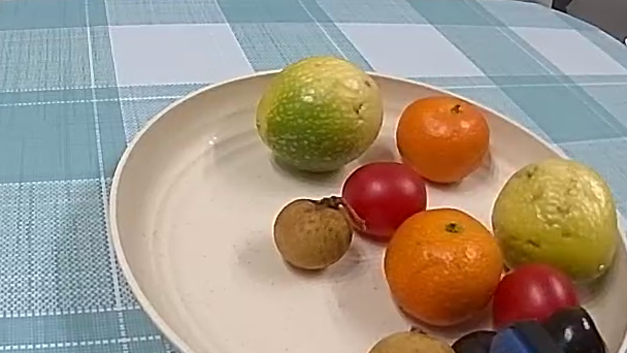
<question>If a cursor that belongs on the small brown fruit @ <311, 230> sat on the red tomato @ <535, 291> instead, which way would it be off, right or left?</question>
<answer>right</answer>
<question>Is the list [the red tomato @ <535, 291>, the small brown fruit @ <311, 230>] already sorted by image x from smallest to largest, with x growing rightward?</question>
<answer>no</answer>
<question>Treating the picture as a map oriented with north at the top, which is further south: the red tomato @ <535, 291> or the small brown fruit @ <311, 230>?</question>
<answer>the red tomato</answer>
